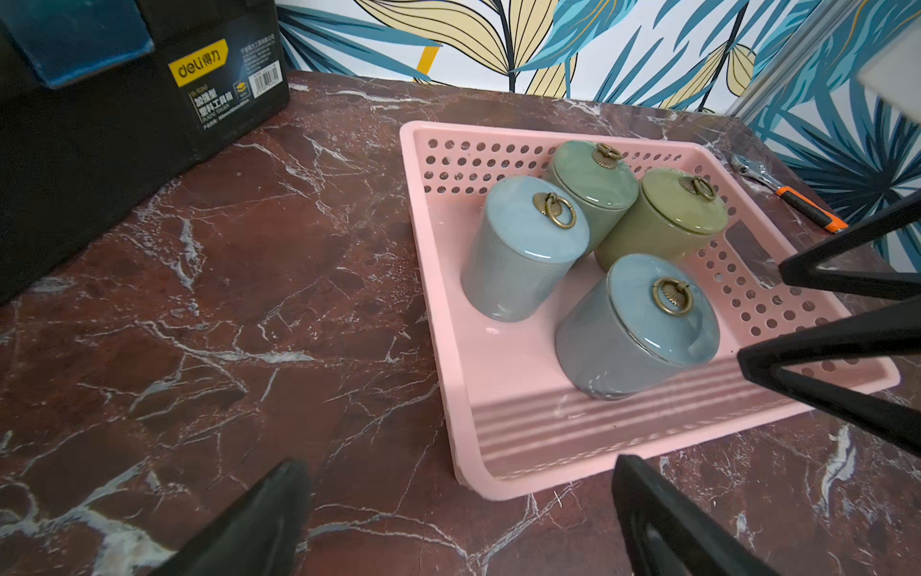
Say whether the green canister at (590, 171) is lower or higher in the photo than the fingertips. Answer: higher
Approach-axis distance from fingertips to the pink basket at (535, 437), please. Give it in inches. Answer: 4.1 in
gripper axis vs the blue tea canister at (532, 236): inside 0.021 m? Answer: no
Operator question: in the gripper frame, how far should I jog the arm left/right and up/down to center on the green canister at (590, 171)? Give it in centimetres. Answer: right: 10.8 cm; up: 4.7 cm
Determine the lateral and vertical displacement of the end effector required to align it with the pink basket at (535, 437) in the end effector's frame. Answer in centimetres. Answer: right: 5.6 cm; down: 11.2 cm
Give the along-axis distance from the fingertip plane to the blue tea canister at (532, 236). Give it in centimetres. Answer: 14.3 cm
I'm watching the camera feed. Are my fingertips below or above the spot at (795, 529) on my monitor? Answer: above
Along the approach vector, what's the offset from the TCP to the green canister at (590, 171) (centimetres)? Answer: 21.7 cm
